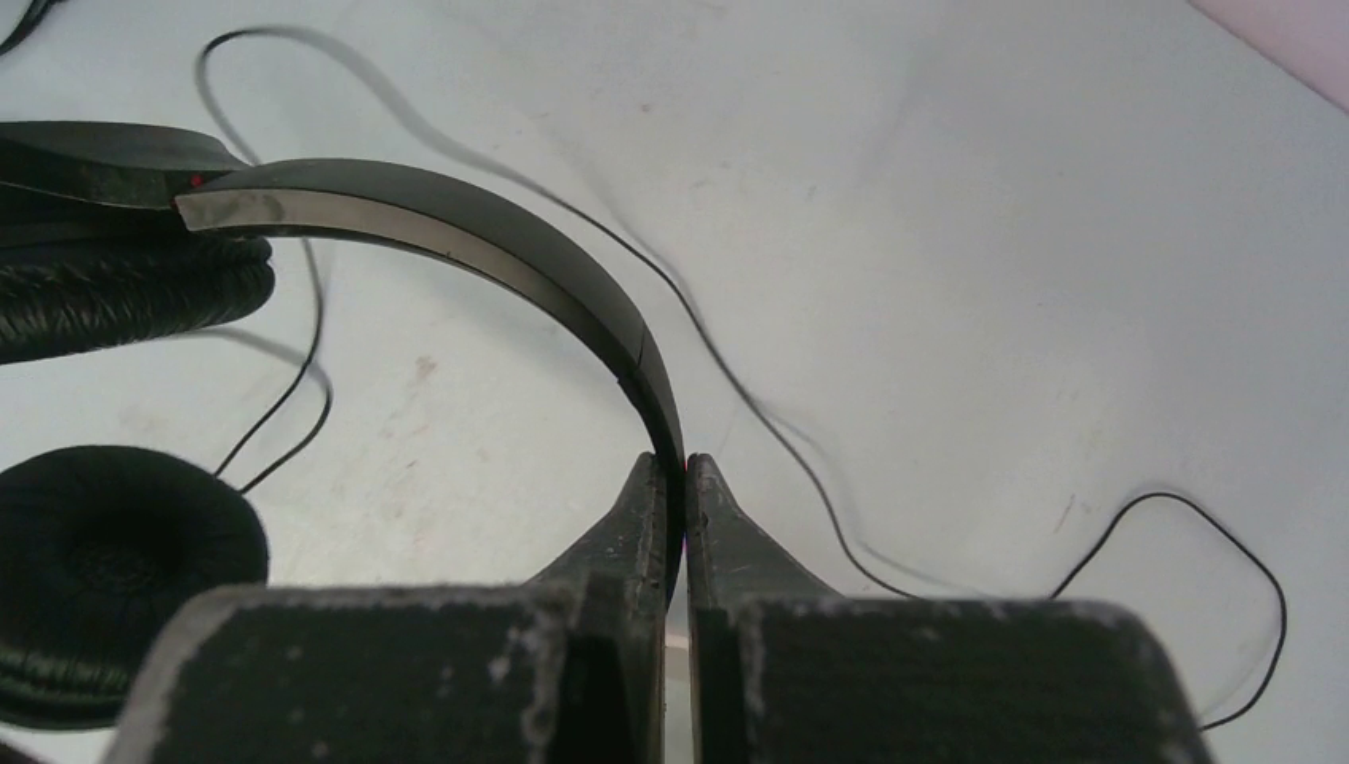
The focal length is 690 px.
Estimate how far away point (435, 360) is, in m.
0.369
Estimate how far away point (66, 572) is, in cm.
15.7
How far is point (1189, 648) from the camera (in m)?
0.409
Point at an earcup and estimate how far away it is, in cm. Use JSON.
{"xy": [101, 293], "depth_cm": 10.7}
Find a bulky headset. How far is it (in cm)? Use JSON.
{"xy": [142, 215], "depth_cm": 10.9}
